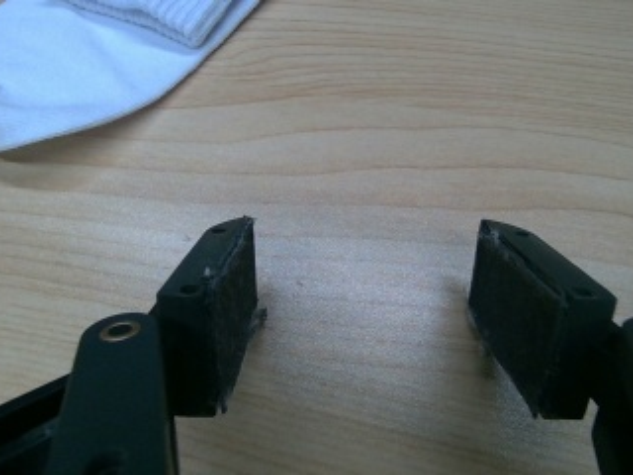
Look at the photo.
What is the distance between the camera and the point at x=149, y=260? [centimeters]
Roughly 11.4 centimeters.
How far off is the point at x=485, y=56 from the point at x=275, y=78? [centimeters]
I'd say 7.5 centimeters.
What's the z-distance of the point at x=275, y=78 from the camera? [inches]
5.8 inches, roughly.
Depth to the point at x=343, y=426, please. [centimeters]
The depth is 9.2 centimeters.
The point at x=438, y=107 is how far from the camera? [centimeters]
Around 13.8 centimeters.
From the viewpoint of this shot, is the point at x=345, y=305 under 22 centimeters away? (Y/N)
Y
